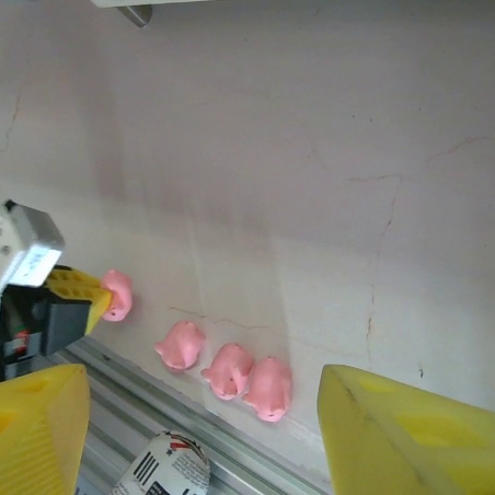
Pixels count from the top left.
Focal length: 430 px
Input: Width across the pink pig at column 228, row 371, please. Use metres. A rough figure will do. Number only.
Output: 0.04
Input: How much distance separates the camera from the pink pig at column 228, row 371 in metres? A rough figure will do. Number only.
Output: 0.33
Input: the depth at the metal leg at column 138, row 13 in metres? A rough figure will do. Number only.
Output: 0.44
